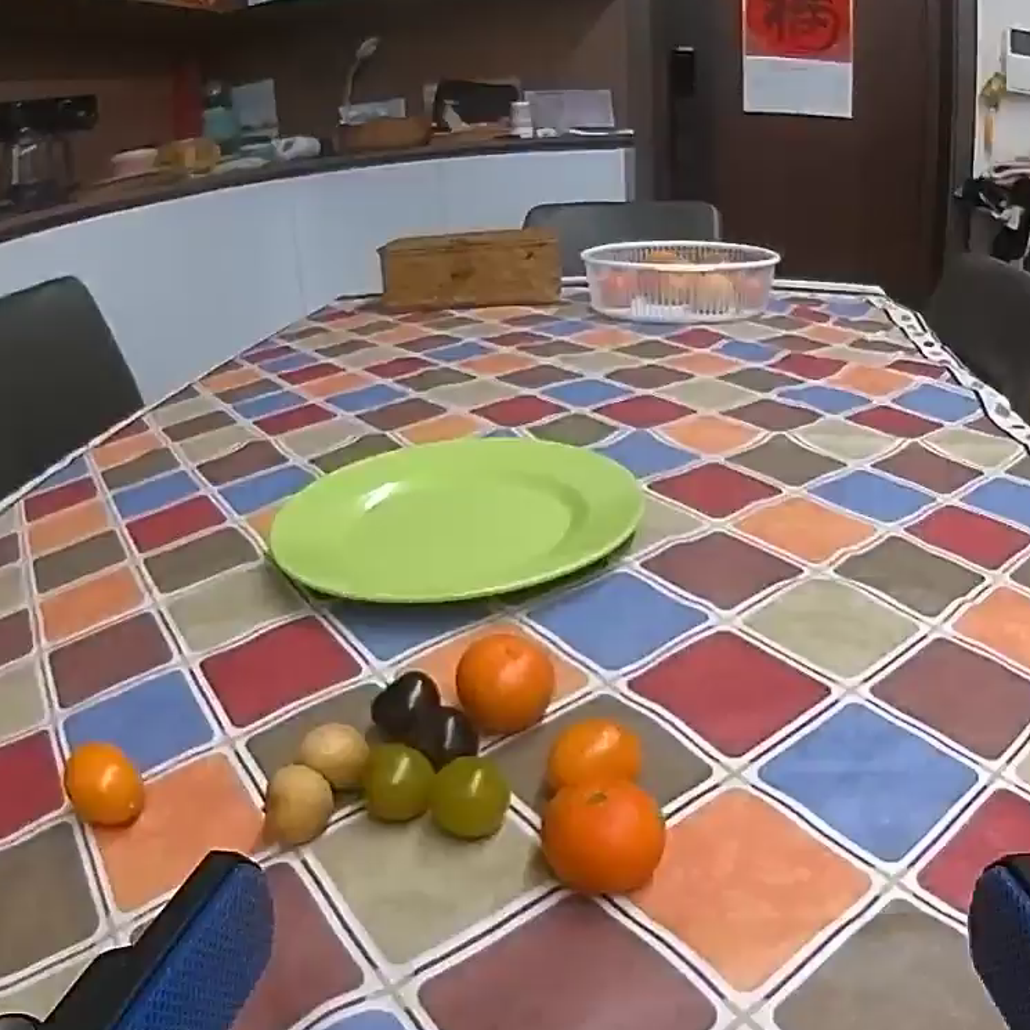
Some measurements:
open gripper how much for the biggest orange at [596, 834]? Answer: 0.039 metres
What's the length of the vector from the white basket at [650, 278] to the green plate at [466, 516]? Answer: 0.608 metres
What's the distance from my viewpoint to the white basket? Answer: 0.995 metres
